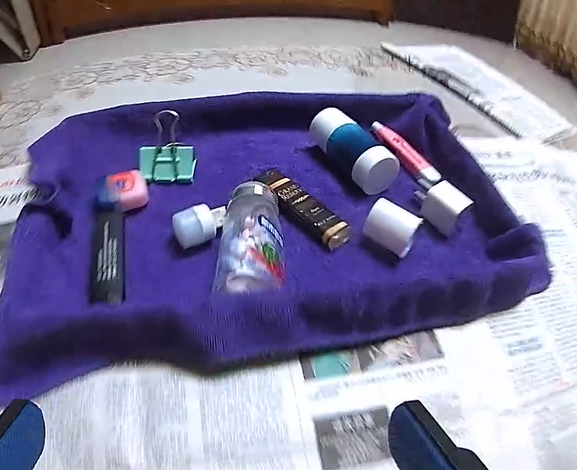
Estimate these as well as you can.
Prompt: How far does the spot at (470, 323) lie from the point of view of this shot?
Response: Estimated at 0.247m.

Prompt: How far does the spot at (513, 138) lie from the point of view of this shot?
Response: Estimated at 0.425m.

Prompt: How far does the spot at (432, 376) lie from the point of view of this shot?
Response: Estimated at 0.218m.

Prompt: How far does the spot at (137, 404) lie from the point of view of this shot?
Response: Estimated at 0.187m.

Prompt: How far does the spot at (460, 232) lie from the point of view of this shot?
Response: Estimated at 0.297m.

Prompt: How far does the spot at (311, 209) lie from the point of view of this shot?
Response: Estimated at 0.278m.

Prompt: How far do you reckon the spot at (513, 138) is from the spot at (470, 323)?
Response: Close to 0.288m.

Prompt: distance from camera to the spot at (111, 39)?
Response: Approximately 1.681m.

